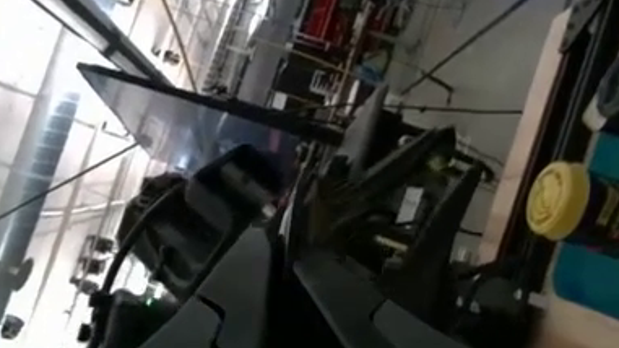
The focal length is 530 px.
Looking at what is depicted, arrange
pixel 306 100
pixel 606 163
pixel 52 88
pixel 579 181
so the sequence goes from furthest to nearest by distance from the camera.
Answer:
pixel 306 100 → pixel 52 88 → pixel 606 163 → pixel 579 181

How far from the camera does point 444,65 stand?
477.8 cm

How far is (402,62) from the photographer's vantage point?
545.5 centimetres

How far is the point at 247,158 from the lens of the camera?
29.6cm

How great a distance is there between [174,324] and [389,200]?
187 millimetres

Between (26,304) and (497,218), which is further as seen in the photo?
(26,304)

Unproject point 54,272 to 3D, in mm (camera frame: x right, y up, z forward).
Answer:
(-2100, -815, 4100)

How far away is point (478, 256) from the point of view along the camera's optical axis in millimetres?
718

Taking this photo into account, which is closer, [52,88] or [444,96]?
[52,88]

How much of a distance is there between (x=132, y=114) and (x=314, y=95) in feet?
12.71

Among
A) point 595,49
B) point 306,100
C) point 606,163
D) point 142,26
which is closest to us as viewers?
point 606,163

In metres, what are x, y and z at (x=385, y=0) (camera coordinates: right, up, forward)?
(0.707, 1.660, 5.201)

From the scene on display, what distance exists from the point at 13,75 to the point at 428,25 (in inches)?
155.44

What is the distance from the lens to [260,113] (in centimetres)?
97.4

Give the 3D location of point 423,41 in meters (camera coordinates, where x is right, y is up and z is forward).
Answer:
(1.109, 1.330, 5.510)

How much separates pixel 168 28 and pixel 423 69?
96.89 inches

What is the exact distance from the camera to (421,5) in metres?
5.45

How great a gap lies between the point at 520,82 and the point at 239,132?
2.56 meters

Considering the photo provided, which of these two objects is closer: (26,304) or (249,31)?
(26,304)

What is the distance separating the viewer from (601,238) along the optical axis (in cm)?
34.9

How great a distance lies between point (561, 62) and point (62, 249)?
14.248 ft

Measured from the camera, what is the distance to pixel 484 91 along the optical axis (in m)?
3.67

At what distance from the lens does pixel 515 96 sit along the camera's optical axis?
315.7 centimetres
